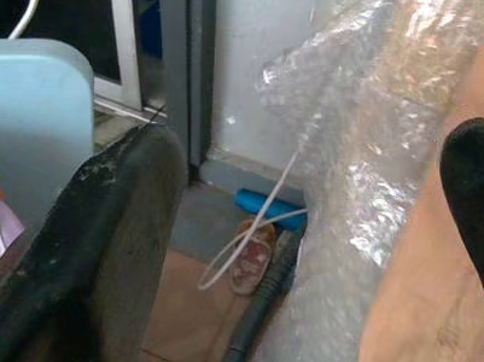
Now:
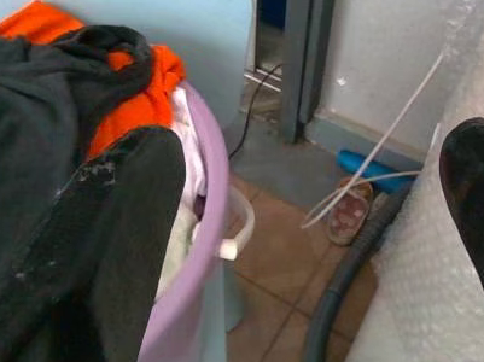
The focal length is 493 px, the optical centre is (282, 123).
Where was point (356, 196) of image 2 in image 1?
[257, 240]
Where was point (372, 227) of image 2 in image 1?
[275, 272]
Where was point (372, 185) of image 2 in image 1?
[274, 225]
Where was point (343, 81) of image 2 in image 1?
[232, 119]
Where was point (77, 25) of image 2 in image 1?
out of view
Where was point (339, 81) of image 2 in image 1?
[229, 120]
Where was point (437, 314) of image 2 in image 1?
out of view
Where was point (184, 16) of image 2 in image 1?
[3, 110]
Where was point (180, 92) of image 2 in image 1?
out of view
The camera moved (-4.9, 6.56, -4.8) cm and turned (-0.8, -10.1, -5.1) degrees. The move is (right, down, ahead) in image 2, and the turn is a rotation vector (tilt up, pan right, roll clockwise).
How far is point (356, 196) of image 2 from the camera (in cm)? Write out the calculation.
In image 1: (257, 240)
Lens distortion: small
With the camera's turn undone = (257, 240) rotated by (0.8, 10.1, 5.1) degrees = (334, 234)
Shift in y = 234 - 196 = 38 px
Pixels from centre = 234 - 123 = 111 px
Depth = (focal length · move down - pixels from centre · move ahead) / shift = (493 · 6.56 - 111 · (-4.8)) / 38 = (3234.08 - (-532.8)) / 38 = 3766.88 / 38 = 99.1 cm
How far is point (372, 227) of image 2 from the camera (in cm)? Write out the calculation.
In image 1: (275, 272)
Lens distortion: small
With the camera's turn undone = (275, 272) rotated by (0.8, 10.1, 5.1) degrees = (349, 269)
Shift in y = 269 - 227 = 42 px
Pixels from centre = 269 - 123 = 146 px
Depth = (focal length · move down - pixels from centre · move ahead) / shift = (493 · 6.56 - 146 · (-4.8)) / 42 = (3234.08 - (-700.8)) / 42 = 3934.88 / 42 = 93.7 cm
